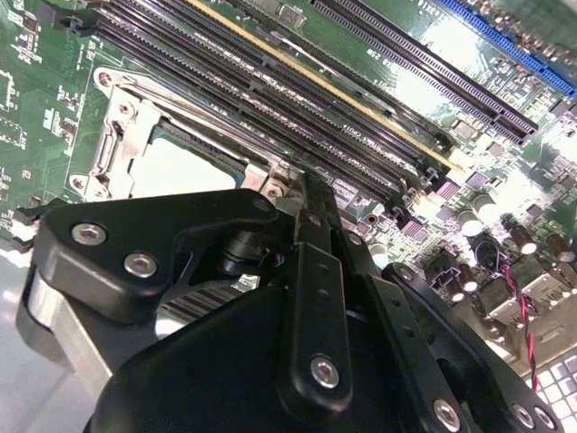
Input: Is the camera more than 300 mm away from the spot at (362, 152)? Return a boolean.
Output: false
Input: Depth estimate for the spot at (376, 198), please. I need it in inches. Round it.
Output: ~6 in
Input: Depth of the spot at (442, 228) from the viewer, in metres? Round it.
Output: ~0.16 m
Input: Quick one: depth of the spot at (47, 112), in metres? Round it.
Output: ~0.16 m
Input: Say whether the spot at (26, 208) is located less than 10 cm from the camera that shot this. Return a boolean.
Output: false
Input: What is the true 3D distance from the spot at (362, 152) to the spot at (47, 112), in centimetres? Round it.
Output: ~14 cm
